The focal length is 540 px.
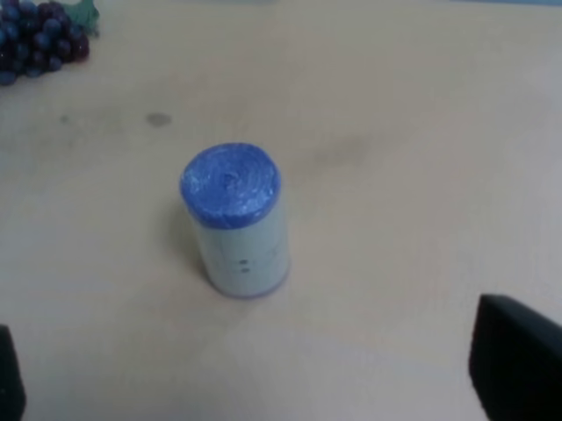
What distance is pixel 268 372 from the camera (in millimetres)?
383

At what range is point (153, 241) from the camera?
448mm

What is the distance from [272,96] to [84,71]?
0.664 feet

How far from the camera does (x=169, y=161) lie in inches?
19.55

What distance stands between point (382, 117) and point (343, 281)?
0.598 ft

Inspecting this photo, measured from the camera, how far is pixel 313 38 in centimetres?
59.0

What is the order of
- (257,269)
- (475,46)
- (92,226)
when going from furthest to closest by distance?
(475,46)
(92,226)
(257,269)

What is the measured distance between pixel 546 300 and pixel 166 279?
0.29m

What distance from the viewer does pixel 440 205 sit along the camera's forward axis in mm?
460

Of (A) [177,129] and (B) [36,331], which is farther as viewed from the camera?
(A) [177,129]

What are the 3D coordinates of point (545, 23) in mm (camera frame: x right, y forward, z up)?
(282, 591, 217)

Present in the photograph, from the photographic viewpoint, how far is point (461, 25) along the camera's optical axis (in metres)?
0.59

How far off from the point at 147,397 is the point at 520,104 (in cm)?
42.4

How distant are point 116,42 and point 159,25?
52mm

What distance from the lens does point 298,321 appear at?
0.40 metres

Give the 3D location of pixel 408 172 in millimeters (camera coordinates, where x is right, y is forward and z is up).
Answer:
(109, 481, 44)

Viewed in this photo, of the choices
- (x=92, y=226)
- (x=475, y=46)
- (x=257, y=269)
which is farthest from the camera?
(x=475, y=46)

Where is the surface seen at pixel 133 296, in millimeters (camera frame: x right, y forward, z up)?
(-119, 420, -58)

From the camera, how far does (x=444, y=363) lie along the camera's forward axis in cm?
38.2

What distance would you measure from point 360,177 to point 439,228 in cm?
8.2

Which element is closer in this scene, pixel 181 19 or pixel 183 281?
pixel 183 281

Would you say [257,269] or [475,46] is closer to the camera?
[257,269]

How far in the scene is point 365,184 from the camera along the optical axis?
0.47 metres
